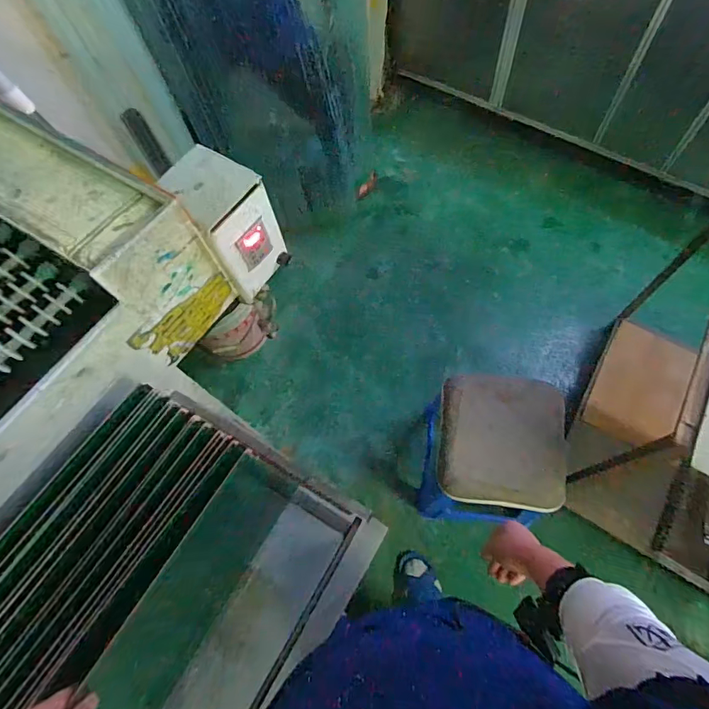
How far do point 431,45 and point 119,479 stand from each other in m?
2.080

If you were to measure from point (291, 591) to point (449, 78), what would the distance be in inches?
82.78

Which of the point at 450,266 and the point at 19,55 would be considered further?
the point at 450,266

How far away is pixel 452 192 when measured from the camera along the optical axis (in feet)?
6.095

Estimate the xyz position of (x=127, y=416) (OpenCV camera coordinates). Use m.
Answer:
(-0.307, 0.080, 0.663)

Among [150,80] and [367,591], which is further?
[367,591]

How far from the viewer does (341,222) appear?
5.697ft

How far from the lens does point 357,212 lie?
1754mm

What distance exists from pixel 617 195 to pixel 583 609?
1643 millimetres

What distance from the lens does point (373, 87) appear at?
2131 millimetres

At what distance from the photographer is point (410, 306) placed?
1.728 metres

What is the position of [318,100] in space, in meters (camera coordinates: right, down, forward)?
(-0.113, -0.837, 1.405)

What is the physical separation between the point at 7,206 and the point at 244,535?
71.5cm

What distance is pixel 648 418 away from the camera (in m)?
1.435

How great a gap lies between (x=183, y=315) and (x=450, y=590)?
3.554 feet

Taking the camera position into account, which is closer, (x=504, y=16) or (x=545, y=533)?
(x=545, y=533)

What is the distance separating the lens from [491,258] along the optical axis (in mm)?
1729

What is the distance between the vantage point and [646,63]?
1645 mm

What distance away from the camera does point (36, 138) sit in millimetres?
676

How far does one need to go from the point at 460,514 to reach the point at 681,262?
106.8 centimetres

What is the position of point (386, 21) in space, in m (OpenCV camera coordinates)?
(0.152, -1.517, 1.877)

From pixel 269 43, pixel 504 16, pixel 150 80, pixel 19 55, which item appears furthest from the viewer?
pixel 504 16

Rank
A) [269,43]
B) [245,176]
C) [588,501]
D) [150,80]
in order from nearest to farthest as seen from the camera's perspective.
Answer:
[245,176]
[150,80]
[269,43]
[588,501]
